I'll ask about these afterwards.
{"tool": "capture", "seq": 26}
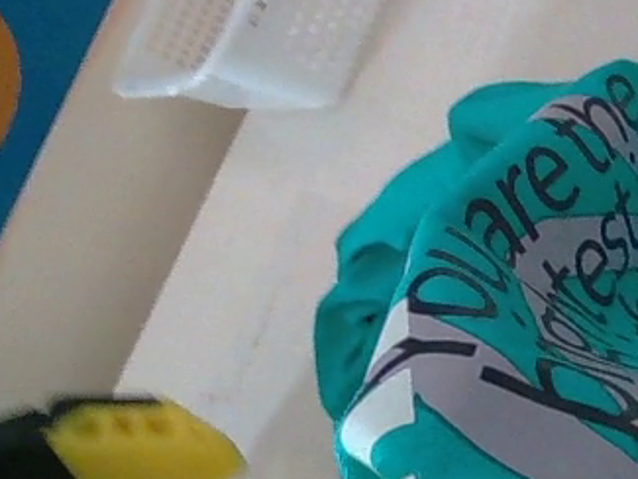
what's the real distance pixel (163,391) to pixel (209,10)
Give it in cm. 33.9 cm or so.
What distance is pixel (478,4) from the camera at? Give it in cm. Its depth is about 47.1 cm.
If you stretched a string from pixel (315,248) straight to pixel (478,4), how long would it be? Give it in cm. roughly 18.8 cm
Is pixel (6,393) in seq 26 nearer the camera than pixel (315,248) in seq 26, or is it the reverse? Going with pixel (315,248) in seq 26.
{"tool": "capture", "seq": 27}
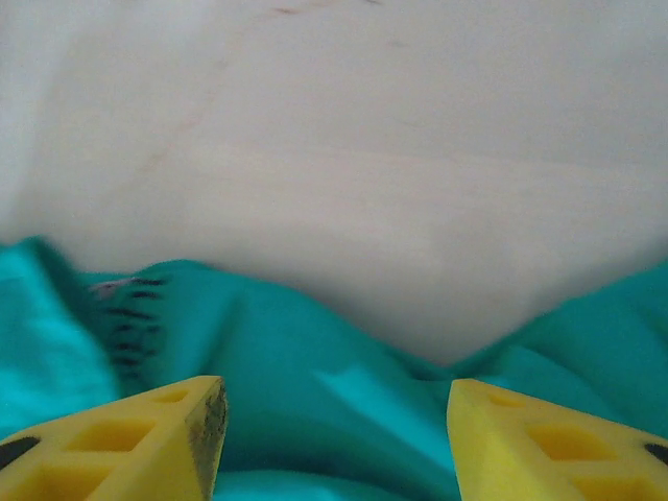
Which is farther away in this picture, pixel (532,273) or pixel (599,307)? Pixel (532,273) is more distant.
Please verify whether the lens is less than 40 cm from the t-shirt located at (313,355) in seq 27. yes
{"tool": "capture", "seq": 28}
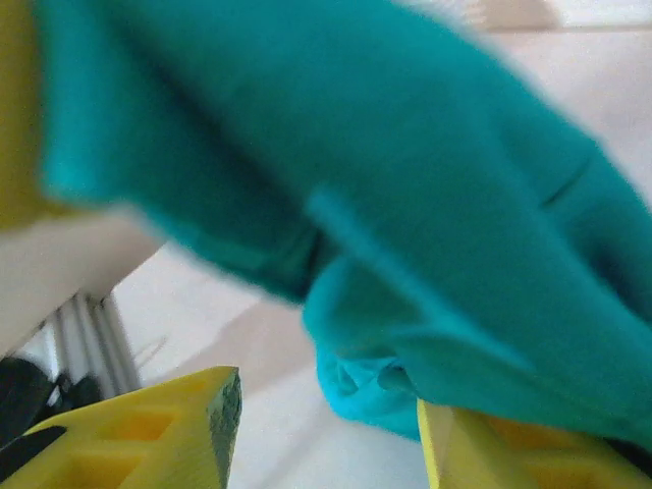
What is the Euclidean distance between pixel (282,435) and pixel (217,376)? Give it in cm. About 27.3 cm, straight-line.
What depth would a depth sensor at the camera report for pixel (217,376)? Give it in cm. Roughly 8.5 cm from the viewpoint.
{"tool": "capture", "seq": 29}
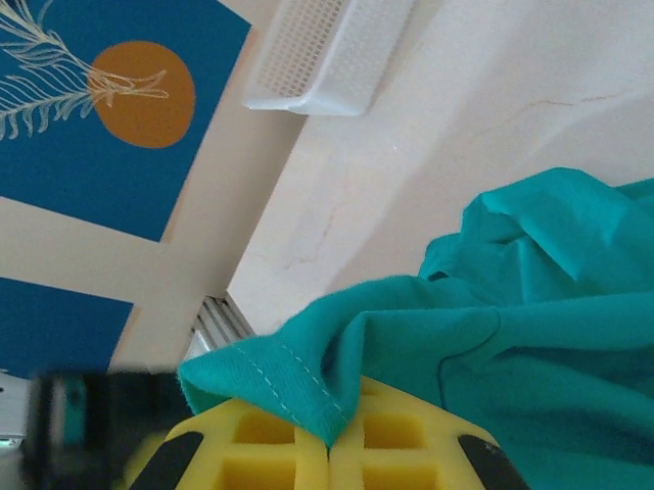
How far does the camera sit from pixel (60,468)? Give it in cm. Approximately 14.6 cm.
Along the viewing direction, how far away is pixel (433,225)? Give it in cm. I'd say 42.2 cm.
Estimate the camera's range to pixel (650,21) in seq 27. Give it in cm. Estimated at 15.2 cm.
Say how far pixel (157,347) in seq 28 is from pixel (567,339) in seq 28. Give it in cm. It comes to 48.5 cm.
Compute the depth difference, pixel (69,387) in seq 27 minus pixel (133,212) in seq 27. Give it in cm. -7.7 cm, approximately.
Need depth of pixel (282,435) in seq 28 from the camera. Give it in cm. Estimated at 32.5 cm.
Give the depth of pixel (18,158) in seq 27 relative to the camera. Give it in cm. It's about 25.0 cm away.
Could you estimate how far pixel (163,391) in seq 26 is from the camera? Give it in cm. The depth is 62.6 cm.
